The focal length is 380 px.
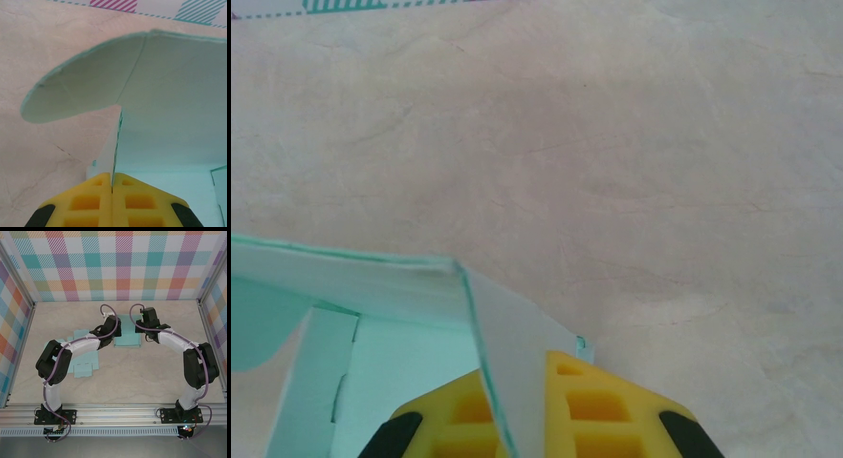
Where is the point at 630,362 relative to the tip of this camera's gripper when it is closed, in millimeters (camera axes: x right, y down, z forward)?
(52, 37, 112)

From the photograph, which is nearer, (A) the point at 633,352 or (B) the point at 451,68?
(A) the point at 633,352

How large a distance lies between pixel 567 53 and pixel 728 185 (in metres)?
0.158

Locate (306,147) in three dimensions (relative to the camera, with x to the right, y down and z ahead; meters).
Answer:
(-0.185, -0.068, 0.304)

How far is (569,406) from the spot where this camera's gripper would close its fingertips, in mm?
24

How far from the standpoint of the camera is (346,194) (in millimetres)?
280

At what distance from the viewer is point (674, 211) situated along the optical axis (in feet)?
0.761

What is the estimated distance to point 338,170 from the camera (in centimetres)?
29.0

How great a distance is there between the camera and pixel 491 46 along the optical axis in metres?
0.309

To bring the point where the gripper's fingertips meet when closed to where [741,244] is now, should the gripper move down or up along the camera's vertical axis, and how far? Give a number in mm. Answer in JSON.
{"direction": "up", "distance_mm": 27}

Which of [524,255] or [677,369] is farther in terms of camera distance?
[524,255]

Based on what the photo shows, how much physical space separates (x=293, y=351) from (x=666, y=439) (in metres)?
0.255

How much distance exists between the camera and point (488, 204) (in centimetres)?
25.6

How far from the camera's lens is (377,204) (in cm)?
27.2

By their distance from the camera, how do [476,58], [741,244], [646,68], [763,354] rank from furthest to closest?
[476,58] → [646,68] → [741,244] → [763,354]

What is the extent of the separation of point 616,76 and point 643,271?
0.149m

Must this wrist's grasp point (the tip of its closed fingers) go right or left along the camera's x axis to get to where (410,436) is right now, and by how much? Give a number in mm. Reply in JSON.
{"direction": "left", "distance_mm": 20}

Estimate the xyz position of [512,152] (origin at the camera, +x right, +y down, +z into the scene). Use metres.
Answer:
(-0.014, -0.056, 0.268)

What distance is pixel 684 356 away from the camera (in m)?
0.202

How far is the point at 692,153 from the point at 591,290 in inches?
4.42

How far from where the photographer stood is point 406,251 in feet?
0.833

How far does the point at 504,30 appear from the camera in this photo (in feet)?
1.030

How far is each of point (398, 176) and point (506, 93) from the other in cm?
10.3

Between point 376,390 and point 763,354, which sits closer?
point 763,354

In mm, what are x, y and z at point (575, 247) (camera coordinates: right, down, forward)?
(26, 11, 234)

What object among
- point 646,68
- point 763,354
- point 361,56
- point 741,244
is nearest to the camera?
point 763,354

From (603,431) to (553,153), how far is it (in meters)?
0.221
